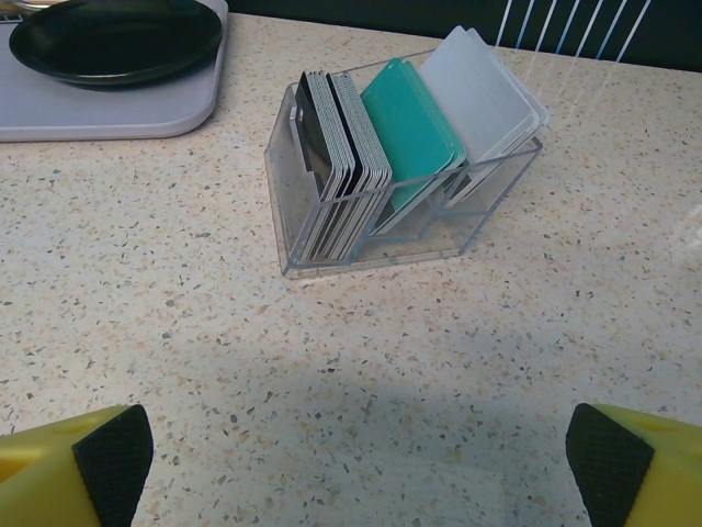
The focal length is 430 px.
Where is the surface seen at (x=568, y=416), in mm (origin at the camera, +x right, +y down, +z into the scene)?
(89, 61, 176)

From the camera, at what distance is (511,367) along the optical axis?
0.189m

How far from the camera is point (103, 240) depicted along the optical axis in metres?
0.222

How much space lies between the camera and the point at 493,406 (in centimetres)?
17.7

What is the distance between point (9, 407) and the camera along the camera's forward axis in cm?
16.6

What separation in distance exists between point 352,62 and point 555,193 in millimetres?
204

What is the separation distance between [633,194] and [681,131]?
0.341ft

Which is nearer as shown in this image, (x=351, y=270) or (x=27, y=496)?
(x=27, y=496)

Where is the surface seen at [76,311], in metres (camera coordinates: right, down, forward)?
(-0.127, 0.020, 0.195)

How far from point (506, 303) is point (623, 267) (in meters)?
0.076

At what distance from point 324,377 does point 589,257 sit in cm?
16.0

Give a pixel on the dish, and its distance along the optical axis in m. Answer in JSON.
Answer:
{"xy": [111, 37], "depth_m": 0.341}

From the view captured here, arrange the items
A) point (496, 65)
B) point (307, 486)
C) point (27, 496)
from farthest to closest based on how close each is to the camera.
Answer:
point (496, 65), point (307, 486), point (27, 496)

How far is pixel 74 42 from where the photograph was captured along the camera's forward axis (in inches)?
13.07

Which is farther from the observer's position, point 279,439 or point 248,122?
point 248,122

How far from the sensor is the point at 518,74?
364mm

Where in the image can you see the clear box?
[373, 250]

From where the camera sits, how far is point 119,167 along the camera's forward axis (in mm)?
260

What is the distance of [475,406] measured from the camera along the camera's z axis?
0.580ft
